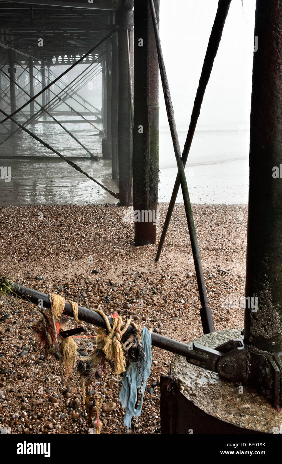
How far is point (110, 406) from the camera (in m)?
3.004
